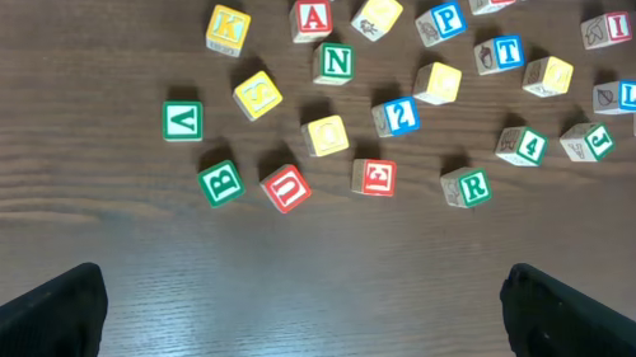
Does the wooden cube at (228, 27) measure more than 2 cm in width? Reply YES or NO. YES.
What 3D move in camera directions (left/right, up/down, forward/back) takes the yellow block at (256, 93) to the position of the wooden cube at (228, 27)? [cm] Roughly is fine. left by 2, up by 5 and back by 0
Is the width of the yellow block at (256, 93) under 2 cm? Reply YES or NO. NO.
